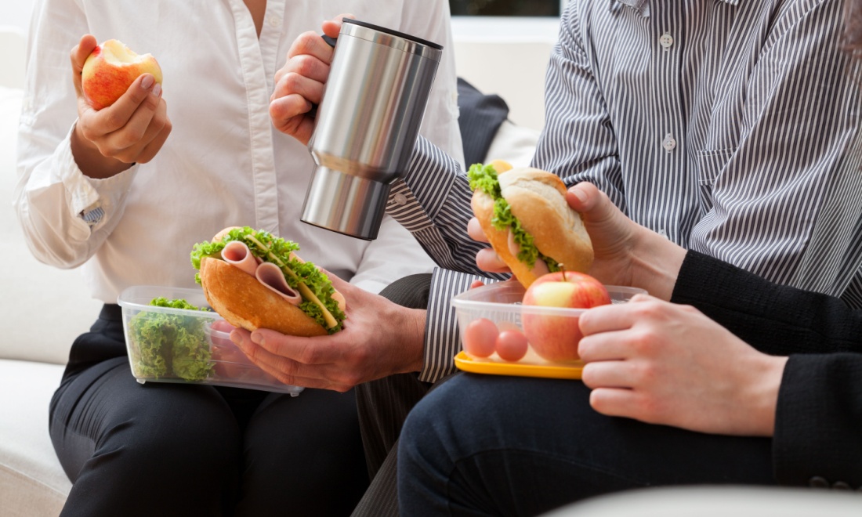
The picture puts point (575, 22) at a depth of 137.9 cm.
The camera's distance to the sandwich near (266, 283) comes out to 113.1 cm.
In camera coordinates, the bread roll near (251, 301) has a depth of 113.2 cm.
